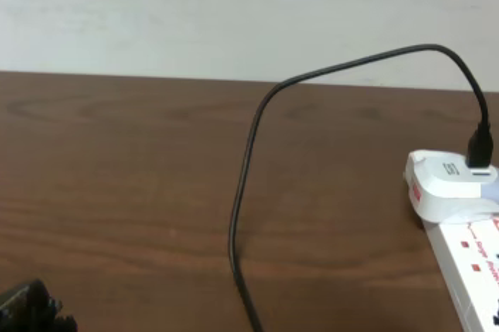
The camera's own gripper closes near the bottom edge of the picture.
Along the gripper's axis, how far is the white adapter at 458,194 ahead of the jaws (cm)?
It's 21.5 cm.
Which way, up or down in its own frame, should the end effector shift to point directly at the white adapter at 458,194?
It's down.
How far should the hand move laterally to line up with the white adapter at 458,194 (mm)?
Should be 131 mm to the right.
